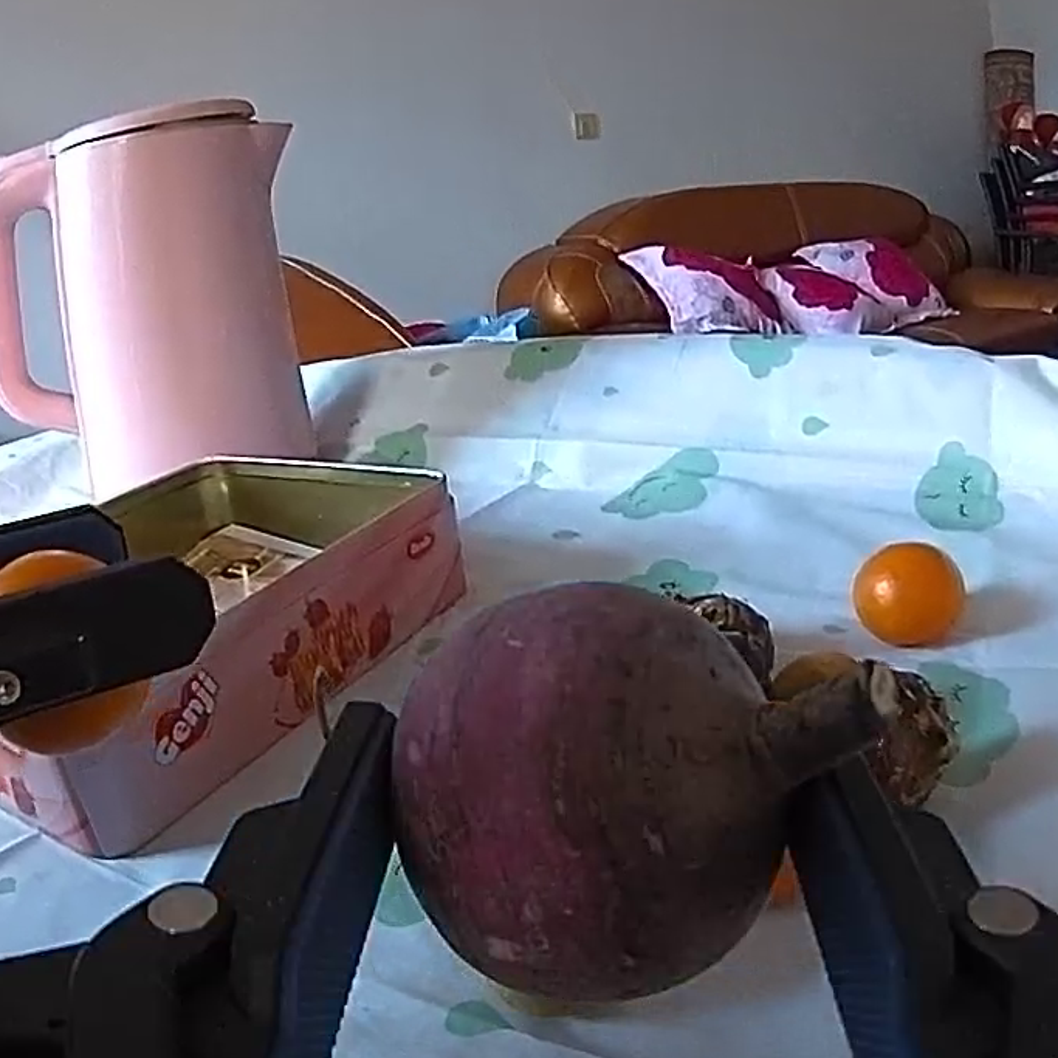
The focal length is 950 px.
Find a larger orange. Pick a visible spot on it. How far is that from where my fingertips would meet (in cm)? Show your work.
Where the fingertips would meet: pixel (592, 742), depth ~ 12.9 cm
Larger orange: pixel (913, 590), depth ~ 30.5 cm
Ahead = object depth - fingertip depth = 30.5 - 12.9 = 17.6 cm
Right of the fingertips ~ 10.9 cm
Down from the fingertips ~ 0.1 cm
Distance = sqrt(ahead**2 + right**2 + down**2) = sqrt(17.6**2 + 10.9**2 + 0.1**2) = 20.7 cm
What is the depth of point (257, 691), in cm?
27.7
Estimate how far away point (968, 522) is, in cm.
40.9
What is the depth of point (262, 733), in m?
0.28
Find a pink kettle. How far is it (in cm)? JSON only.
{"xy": [182, 353], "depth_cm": 47.2}
